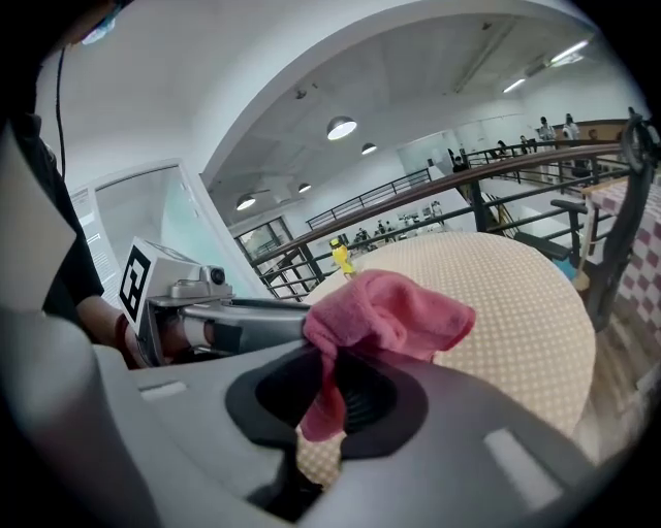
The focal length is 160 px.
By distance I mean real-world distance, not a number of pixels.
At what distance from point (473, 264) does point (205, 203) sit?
2.209 meters

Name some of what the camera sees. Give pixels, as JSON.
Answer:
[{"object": "bunched cloth", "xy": [387, 316]}]

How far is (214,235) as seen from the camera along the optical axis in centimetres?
145.7

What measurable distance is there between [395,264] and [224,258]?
1.734m

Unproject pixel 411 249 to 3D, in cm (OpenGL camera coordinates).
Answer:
(41.0, 7.2, -74.8)

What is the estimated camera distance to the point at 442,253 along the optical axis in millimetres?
583

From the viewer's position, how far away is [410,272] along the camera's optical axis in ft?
1.929

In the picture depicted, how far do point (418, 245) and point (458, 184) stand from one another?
51.8 cm

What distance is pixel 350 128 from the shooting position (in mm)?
2223

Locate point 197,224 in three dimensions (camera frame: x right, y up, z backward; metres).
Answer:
(-1.570, 0.456, -1.475)

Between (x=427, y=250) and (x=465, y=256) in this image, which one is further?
(x=427, y=250)

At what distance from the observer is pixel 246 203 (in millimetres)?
3759

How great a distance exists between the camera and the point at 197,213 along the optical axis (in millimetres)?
1377

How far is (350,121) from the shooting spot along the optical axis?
2.018 meters

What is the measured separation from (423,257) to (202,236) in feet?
7.106

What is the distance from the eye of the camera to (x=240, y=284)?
1.703m

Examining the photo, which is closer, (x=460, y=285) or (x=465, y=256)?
(x=460, y=285)

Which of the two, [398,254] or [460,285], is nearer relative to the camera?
[460,285]
